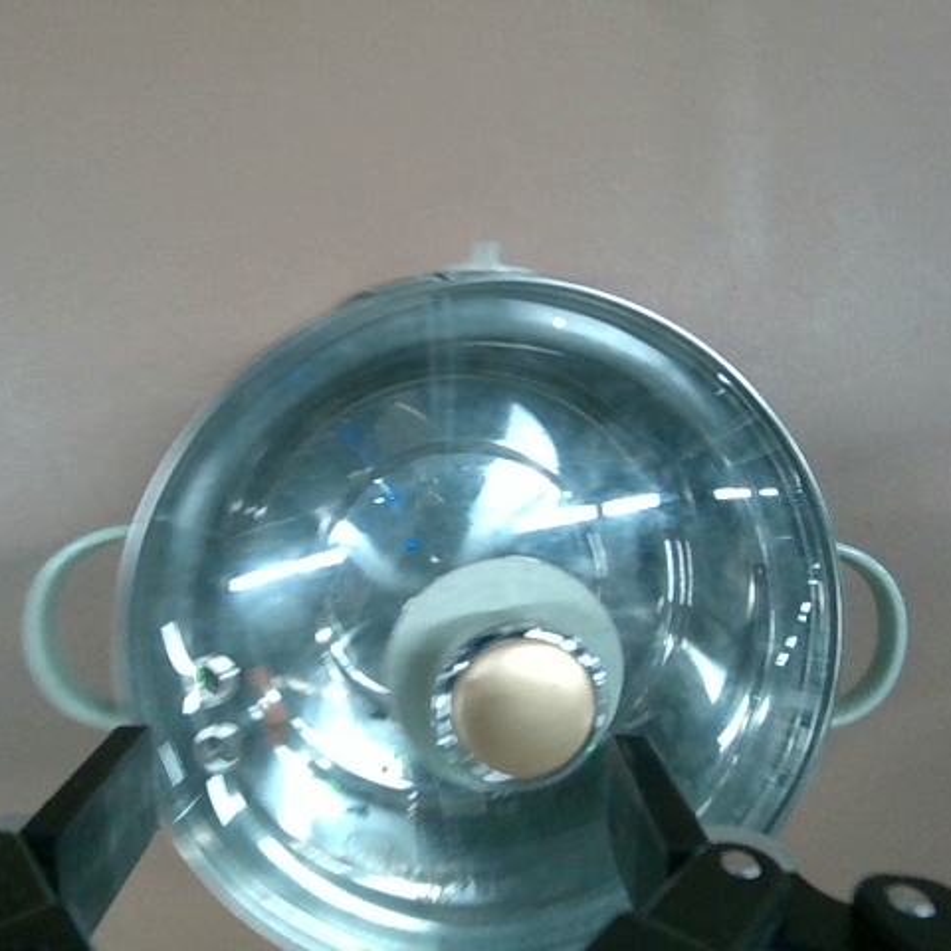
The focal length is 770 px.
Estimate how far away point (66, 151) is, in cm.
36.0
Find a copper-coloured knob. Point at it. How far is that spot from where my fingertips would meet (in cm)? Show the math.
Where the fingertips would meet: at (384, 774), depth ≈ 16.4 cm
Copper-coloured knob: at (522, 706), depth ≈ 19.3 cm
Ahead = object depth - fingertip depth = 19.3 - 16.4 = 2.9 cm
Right of the fingertips ≈ 3.3 cm
Down from the fingertips ≈ -0.6 cm
Total distance = √(ahead² + right² + down²) = √(2.9² + 3.3² + (-0.6)²) = 4.4 cm
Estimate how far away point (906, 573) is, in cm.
40.8
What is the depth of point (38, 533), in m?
0.371
